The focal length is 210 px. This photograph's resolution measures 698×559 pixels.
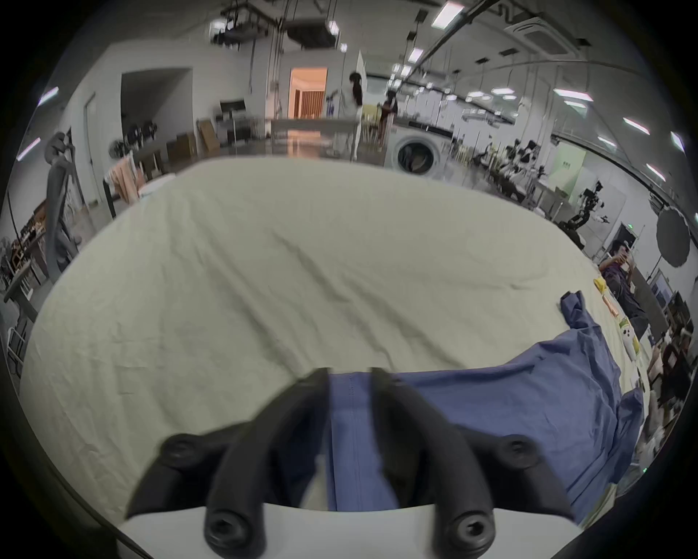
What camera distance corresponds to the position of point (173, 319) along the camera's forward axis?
0.555 ft

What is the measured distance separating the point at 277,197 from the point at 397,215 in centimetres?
25.0

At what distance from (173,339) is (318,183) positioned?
1.500 feet

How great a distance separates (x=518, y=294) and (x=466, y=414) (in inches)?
11.09

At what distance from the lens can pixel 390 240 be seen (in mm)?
327

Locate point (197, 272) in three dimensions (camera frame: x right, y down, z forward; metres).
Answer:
(-0.197, -0.010, 0.220)

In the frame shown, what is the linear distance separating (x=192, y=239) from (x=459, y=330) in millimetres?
405

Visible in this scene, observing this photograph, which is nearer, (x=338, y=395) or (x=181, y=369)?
(x=338, y=395)

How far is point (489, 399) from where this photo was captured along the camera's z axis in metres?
0.118

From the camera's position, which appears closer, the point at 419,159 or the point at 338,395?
the point at 338,395

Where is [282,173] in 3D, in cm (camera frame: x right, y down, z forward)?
(-19.4, -30.9, 52.4)

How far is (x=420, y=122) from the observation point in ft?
4.573

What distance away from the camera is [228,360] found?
157 mm

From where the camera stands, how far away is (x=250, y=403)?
0.136 m

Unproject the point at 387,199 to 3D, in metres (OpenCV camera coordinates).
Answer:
(0.090, -0.189, 0.457)

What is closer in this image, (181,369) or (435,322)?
(181,369)

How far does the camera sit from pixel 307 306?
8.34 inches

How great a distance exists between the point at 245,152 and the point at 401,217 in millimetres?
4514

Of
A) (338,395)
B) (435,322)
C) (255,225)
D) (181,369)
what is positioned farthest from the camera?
(255,225)

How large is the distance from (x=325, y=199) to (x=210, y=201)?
257mm

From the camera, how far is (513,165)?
3.436 metres

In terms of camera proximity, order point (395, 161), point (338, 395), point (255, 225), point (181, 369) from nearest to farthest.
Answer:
point (338, 395) → point (181, 369) → point (255, 225) → point (395, 161)

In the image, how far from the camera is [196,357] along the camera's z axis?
0.494 feet
